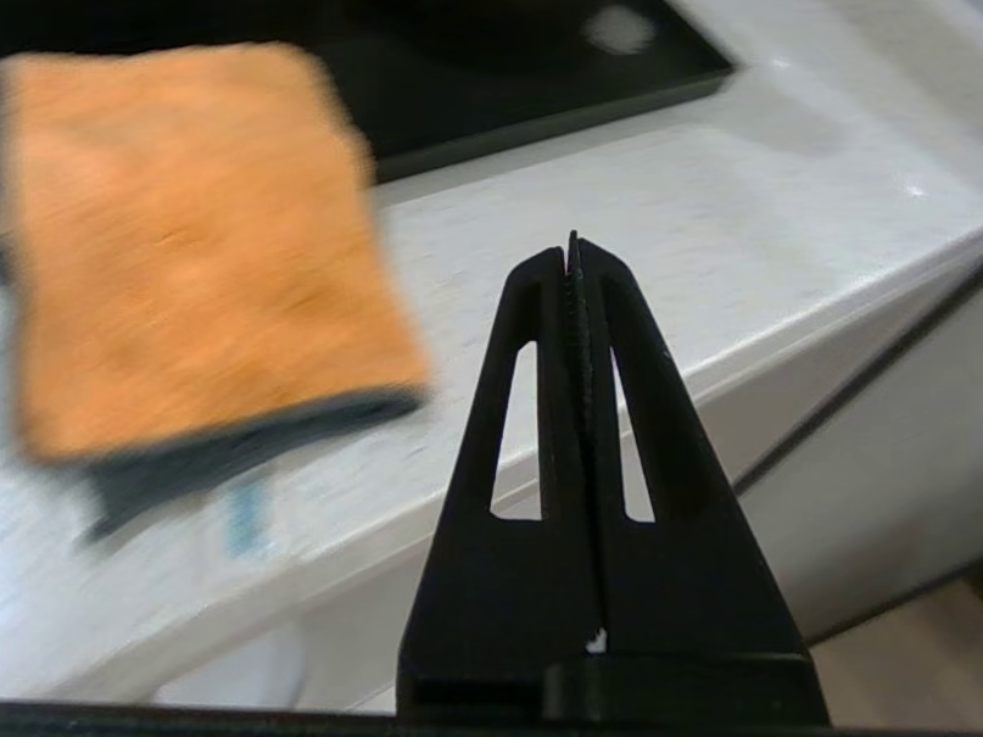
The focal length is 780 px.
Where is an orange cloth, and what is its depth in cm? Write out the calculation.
Position in the image: (211, 314)
Edge pixels: (9, 261), (372, 229)
Apparent size = √((372 - 9)² + (261 - 229)²) = 364 px
Real size ≈ 11.1 cm
Distance = focal length × real size / apparent size = 780 × 11.1 / 364 = 23.8 cm
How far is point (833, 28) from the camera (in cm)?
46.3
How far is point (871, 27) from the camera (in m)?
0.462
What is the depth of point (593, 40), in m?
0.387
